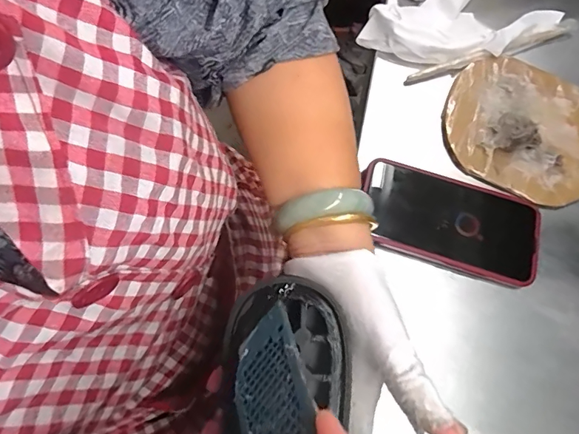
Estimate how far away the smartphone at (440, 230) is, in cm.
38.1
